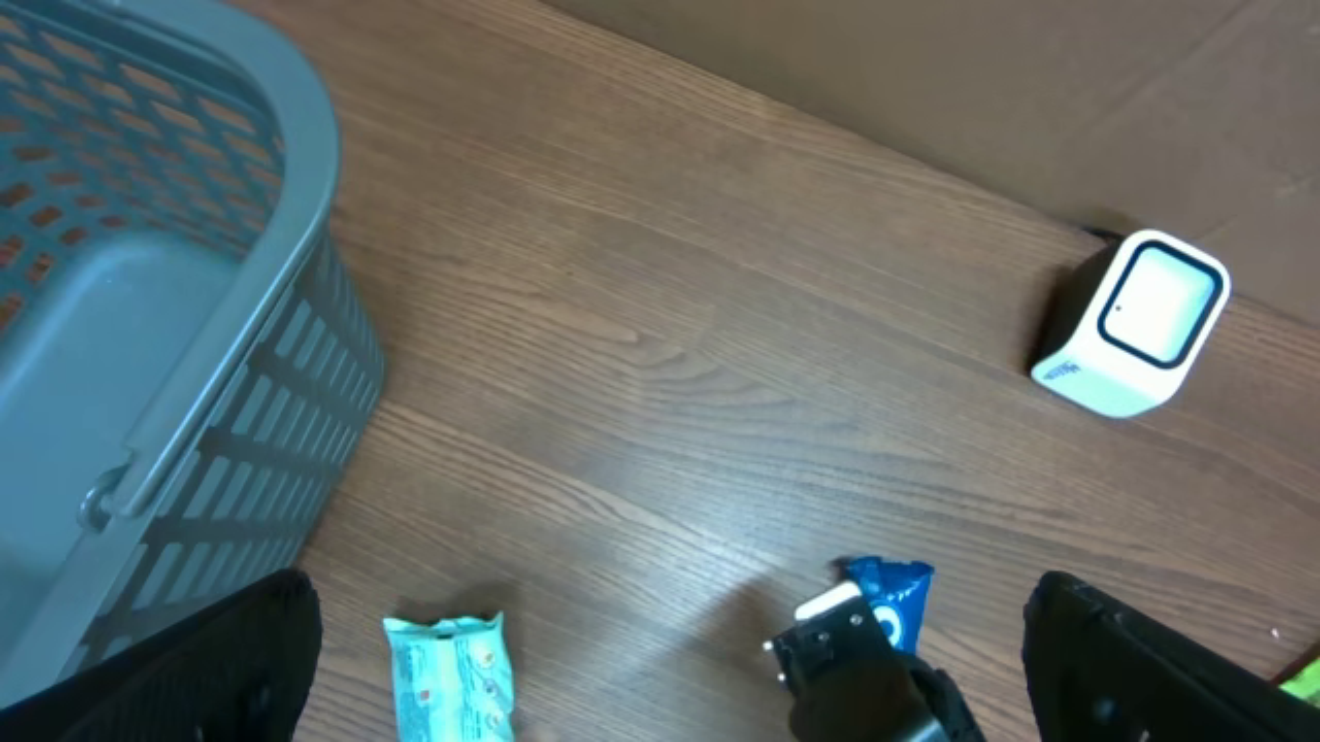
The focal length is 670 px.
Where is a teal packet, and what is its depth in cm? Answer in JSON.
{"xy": [450, 656], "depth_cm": 41.2}
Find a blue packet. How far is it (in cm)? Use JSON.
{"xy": [892, 580], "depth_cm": 47.0}
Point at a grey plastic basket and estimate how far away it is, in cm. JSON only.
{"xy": [194, 363], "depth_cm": 21.3}
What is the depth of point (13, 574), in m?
0.42
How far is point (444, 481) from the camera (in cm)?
47.1
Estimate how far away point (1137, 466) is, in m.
0.55
